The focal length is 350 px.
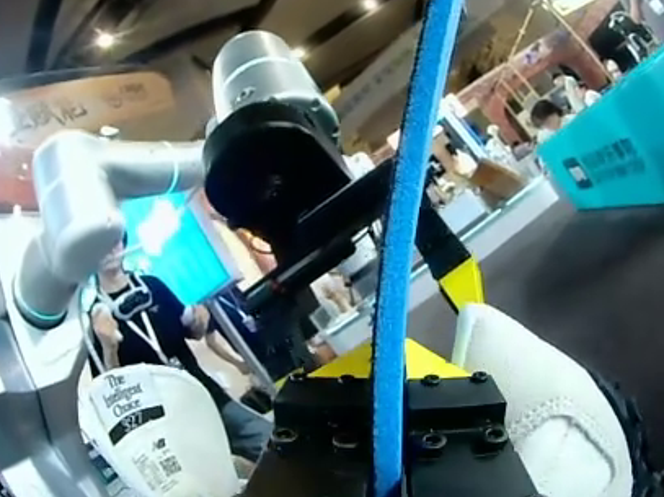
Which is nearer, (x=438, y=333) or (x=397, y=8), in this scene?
(x=438, y=333)

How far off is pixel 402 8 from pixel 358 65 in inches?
62.23

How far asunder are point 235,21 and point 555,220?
5.906 m

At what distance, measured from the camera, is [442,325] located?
53.9cm

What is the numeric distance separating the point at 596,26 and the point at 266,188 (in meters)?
6.961

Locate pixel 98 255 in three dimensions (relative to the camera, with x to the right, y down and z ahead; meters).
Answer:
(-0.332, 0.018, 0.404)

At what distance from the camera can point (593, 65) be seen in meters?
4.130

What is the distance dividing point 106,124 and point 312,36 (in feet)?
14.008

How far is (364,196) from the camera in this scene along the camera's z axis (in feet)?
0.647

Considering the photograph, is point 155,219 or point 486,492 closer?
point 486,492

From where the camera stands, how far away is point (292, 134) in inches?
6.37

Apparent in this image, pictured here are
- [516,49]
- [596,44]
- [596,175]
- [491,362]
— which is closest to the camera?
[491,362]

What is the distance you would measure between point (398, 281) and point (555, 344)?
0.856 feet

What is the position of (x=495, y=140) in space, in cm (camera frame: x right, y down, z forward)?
(254.8, -169.3, 478.7)

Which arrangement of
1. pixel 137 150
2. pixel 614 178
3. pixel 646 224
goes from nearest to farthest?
1. pixel 646 224
2. pixel 614 178
3. pixel 137 150

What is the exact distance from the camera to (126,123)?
3.780 metres

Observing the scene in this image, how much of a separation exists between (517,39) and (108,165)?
6.922 meters

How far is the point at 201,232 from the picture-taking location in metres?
1.478

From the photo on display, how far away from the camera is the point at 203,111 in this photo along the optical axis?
4.646 meters

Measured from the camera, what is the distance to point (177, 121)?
14.410ft

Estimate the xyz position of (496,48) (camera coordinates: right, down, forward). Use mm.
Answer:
(3067, -3875, 5232)

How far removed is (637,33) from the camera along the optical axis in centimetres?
322.2

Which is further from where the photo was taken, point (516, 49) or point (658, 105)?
point (516, 49)
